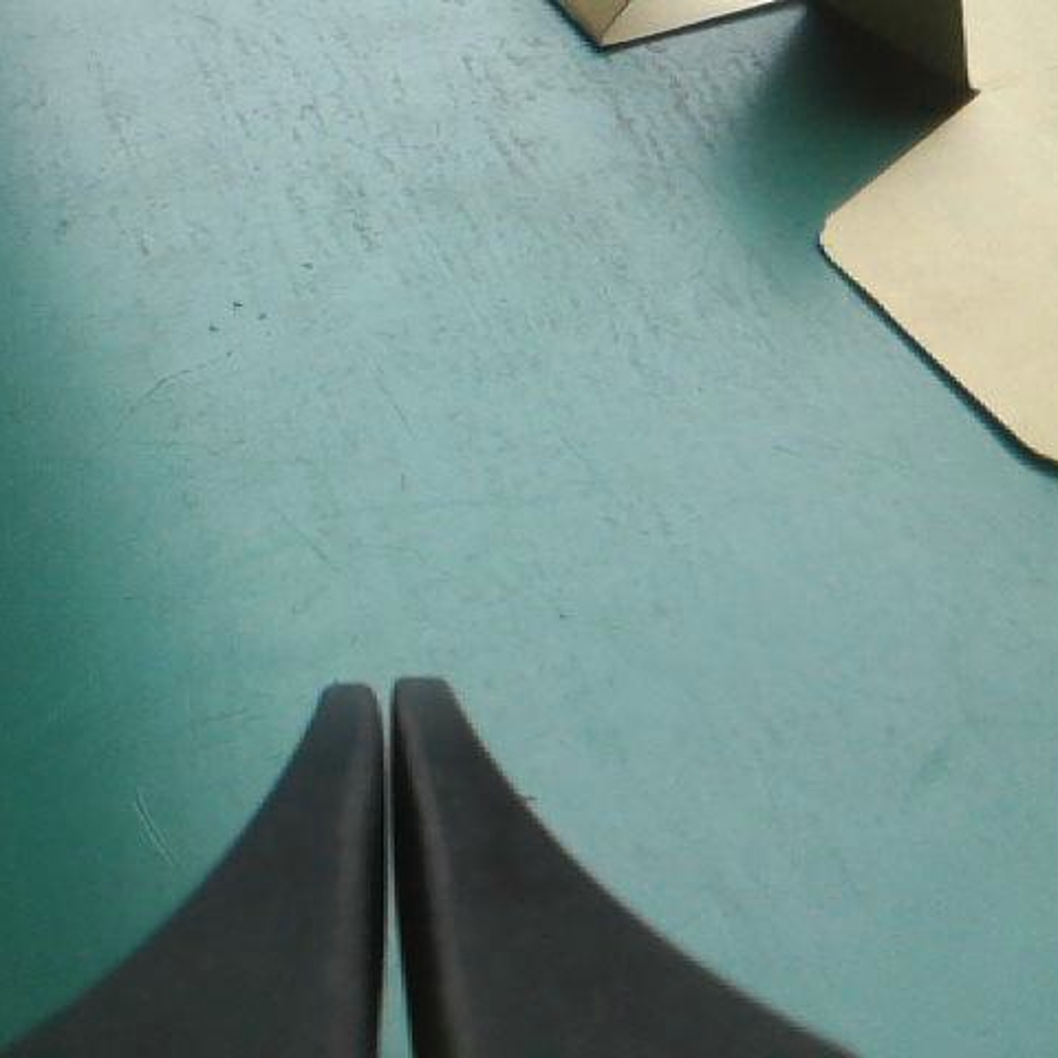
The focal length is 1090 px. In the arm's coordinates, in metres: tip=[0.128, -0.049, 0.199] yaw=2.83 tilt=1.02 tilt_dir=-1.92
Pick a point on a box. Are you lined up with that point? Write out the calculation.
Box: pixel (979, 265)
Spot straight below the gripper: (351, 1030)
Error right in the picture ≈ 0.214 m
Error up in the picture ≈ 0.231 m
Picture right, in the arm's axes = (cos(yaw), sin(yaw)) = (cos(2.83), sin(2.83)) = (-0.952, 0.307)
Picture up, in the arm's axes = (-sin(yaw), cos(yaw)) = (-0.307, -0.952)
Move = error right × picture right + error up × picture up = 0.214 × (-0.952, 0.307) + 0.231 × (-0.307, -0.952) = (-0.275, -0.154) m
Goal = tip + move = (0.128, -0.049) + (-0.275, -0.154) = (-0.147, -0.203) m
Distance to move = √((-0.275)² + (-0.154)²) = 0.315 m
Lined up (within 0.02 m)? 0.315 ≥ 0.02, so no
